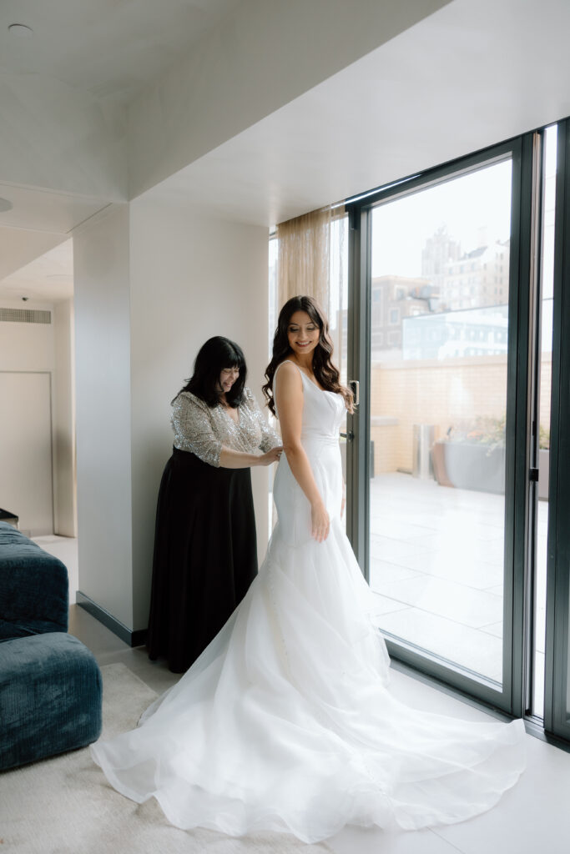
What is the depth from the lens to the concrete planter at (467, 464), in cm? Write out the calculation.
Opposite edges: (430, 461), (504, 471)
True span across the view: about 33.3 cm
Span in the image = sqrt((504 - 430)^2 + (471 - 461)^2) = 75 px
Focal length: about 660 px
Depth = focal length * true span / span in the image = 660 * 33.3 / 75 = 293.0 cm
